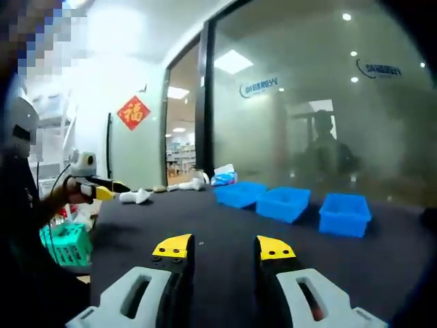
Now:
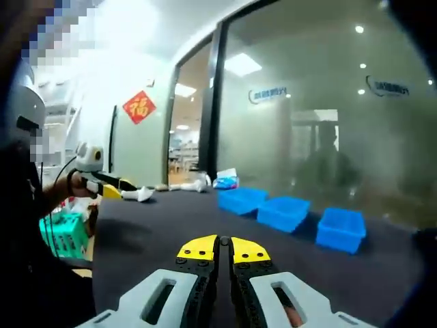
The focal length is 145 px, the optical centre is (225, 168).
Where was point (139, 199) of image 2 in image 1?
[137, 202]
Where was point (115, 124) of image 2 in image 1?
[111, 131]
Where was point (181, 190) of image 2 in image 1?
[180, 190]
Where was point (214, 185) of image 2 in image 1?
[212, 182]
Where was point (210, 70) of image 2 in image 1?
[200, 69]
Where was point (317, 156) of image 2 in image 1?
[314, 146]
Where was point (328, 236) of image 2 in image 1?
[332, 222]
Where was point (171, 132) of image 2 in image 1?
[167, 135]
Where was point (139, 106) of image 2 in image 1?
[133, 111]
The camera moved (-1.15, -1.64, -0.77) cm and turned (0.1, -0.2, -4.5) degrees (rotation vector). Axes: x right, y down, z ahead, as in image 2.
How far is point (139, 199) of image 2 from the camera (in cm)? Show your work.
Same point in image 1: (137, 202)
Lens distortion: too large to triangulate
Depth ≈ 46.0 cm
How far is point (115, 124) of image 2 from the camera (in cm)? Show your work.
Same point in image 1: (111, 131)
Lens distortion: too large to triangulate
Depth ≈ 129.2 cm
